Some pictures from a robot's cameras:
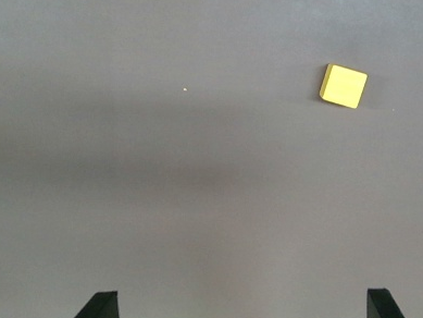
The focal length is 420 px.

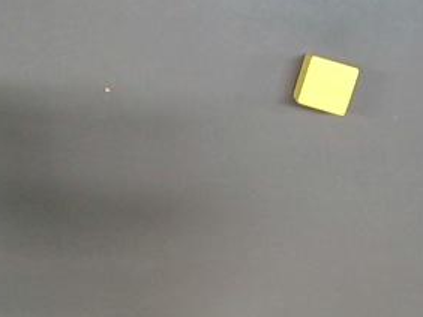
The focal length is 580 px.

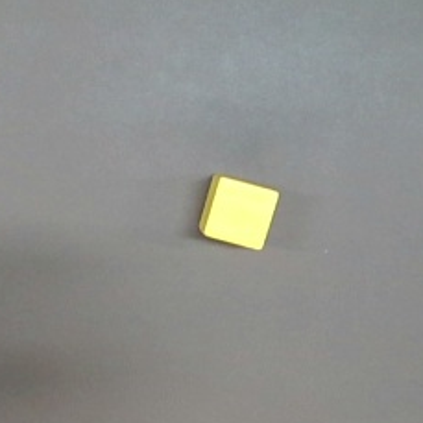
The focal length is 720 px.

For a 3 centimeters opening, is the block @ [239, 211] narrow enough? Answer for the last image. no
